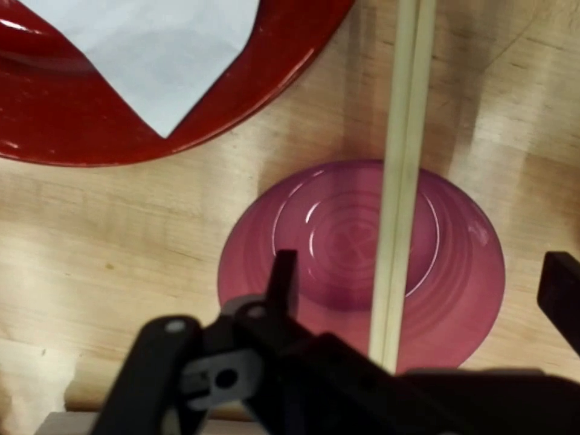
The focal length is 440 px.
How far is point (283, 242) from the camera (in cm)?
22.3
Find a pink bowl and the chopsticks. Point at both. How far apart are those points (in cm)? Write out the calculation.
Pink bowl: at (459, 301), depth ≈ 20.9 cm
Chopsticks: at (403, 162), depth ≈ 15.3 cm
Offset in the image plane ≈ 6.8 cm
Depth offset = 20.9 − 15.3 = 5.6 cm
Straight-line distance = √(offset in the image plane² + depth offset²) = √(6.8² + 5.6²) = 8.8 cm
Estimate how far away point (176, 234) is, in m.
0.223
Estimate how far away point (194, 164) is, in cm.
20.8
